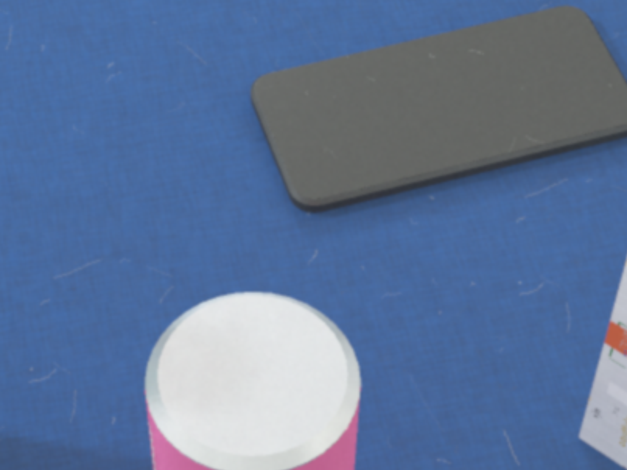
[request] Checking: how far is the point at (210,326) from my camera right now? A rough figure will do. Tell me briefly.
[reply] Depth: 56 centimeters.
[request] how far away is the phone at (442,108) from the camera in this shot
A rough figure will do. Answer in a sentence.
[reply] The camera is 76 centimeters from the phone at (442,108).
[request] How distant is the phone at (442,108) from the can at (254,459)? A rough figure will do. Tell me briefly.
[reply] Estimated: 27 centimeters.
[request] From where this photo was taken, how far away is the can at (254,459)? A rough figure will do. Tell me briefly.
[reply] About 53 centimeters from the camera.
